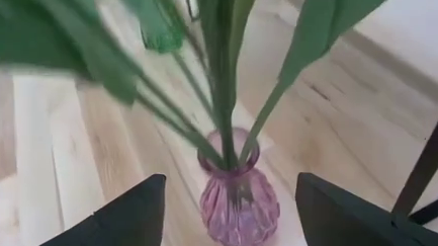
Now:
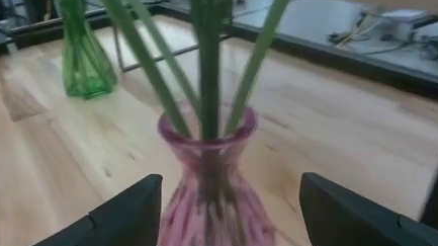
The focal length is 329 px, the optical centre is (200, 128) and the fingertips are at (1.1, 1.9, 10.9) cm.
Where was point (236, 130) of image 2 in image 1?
[246, 161]
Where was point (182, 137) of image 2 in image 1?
[211, 167]
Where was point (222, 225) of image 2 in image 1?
[238, 209]
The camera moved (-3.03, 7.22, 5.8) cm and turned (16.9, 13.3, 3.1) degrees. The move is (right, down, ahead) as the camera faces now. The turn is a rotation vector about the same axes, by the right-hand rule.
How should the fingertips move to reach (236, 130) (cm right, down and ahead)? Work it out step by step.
In image 1: (246, 161)
Lens distortion: small
Without the rotation = (246, 161) rotated by (-16.9, -13.3, -3.1) degrees = (174, 264)
Disparity in y = 264 - 130 = 134 px
Pixels from centre = 264 - 128 = 136 px
Depth = (focal length * move down - pixels from centre * move ahead) / disparity = (329 * 7.22 - 136 * 5.8) / 134 = (2375.38 - 788.8) / 134 = 1586.58 / 134 = 11.8 cm
Right of the camera = (x - centre x) * depth / focal length = (236 - 200) * 11.8 / 329 = 1.3 cm
Down from the camera = (y - centre y) * depth / focal length = (130 - 128) * 11.8 / 329 = 0.1 cm
From the fingertips = (right, down, depth) - fingertips = (1.3, 0.1, 11.8) - (1.1, 1.9, 10.9) = (0.2, -1.8, 0.9) cm
Would closing now pinch that exact spot? no
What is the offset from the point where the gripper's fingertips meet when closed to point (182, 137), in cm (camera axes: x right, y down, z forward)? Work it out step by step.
In image 1: (211, 167)
Lens distortion: small
Without the rotation = (211, 167) rotated by (-16.9, -13.3, -3.1) degrees = (136, 276)
Disparity in y = 276 - 137 = 139 px
Pixels from centre = 276 - 128 = 148 px
Depth = (focal length * move down - pixels from centre * move ahead) / disparity = (329 * 7.22 - 148 * 5.8) / 139 = (2375.38 - 858.4) / 139 = 1516.98 / 139 = 10.9 cm
Right of the camera = (x - centre x) * depth / focal length = (182 - 200) * 10.9 / 329 = -0.6 cm
Down from the camera = (y - centre y) * depth / focal length = (137 - 128) * 10.9 / 329 = 0.3 cm
From the fingertips = (right, down, depth) - fingertips = (-0.6, 0.3, 10.9) - (1.1, 1.9, 10.9) = (-1.7, -1.6, 0.0) cm
Would closing now pinch that exact spot? maybe
